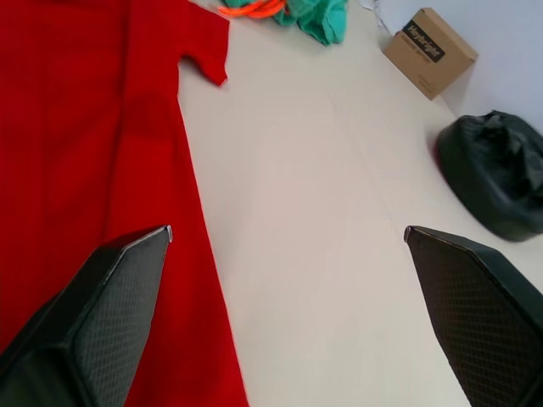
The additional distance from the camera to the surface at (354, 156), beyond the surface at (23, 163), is 7.6 inches.
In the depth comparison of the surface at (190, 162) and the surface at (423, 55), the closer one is the surface at (190, 162).
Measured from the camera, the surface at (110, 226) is 6.5 inches away.
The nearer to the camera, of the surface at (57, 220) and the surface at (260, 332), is the surface at (57, 220).
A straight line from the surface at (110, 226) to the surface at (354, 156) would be 10.1 inches long.
